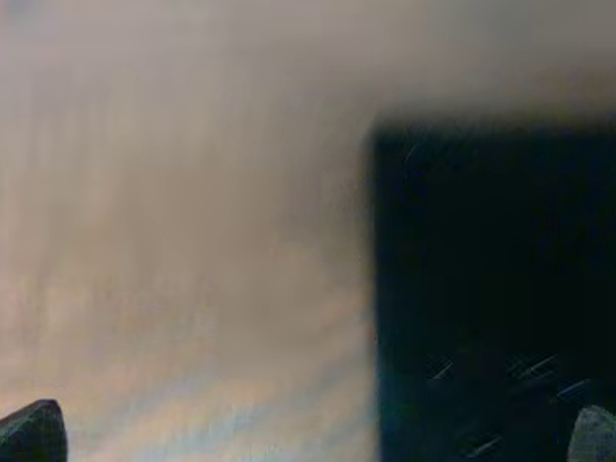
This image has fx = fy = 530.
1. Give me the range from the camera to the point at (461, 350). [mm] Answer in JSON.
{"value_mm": 231}
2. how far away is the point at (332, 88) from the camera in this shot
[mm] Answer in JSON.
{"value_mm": 278}
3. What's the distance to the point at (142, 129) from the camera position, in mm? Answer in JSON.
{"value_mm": 284}
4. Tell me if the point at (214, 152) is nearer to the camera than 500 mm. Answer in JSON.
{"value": true}
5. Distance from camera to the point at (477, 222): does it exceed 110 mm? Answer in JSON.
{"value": true}
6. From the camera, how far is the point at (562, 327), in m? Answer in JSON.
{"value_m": 0.229}
